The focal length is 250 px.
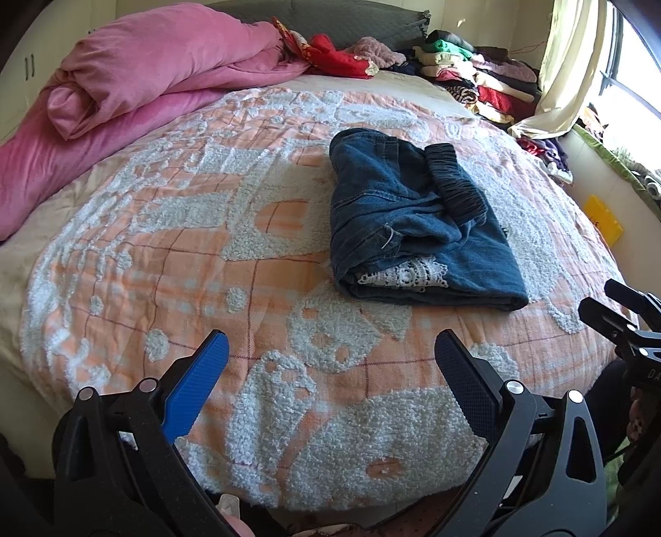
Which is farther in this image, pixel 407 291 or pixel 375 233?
pixel 407 291

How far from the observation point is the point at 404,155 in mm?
224

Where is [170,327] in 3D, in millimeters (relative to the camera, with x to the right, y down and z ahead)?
(-112, 45, 151)

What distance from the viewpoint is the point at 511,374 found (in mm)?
157

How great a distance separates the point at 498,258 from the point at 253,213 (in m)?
0.23

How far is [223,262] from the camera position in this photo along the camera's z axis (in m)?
0.18

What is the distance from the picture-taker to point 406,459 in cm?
13.1

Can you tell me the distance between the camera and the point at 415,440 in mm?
136

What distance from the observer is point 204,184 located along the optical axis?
25.5cm

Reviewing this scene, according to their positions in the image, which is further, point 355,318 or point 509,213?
point 509,213

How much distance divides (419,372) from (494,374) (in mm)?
95

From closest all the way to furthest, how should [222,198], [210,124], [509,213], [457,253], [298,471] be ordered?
[298,471] → [457,253] → [222,198] → [509,213] → [210,124]

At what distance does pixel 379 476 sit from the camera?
0.13m

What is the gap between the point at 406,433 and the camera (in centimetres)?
13.7

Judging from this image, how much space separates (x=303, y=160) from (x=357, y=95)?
14.86 inches

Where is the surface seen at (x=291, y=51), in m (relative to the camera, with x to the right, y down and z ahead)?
(-0.169, -0.951, 0.835)

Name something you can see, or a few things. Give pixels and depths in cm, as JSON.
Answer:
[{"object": "pants", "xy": [409, 223], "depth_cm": 15.5}]

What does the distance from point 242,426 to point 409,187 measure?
21.8 centimetres
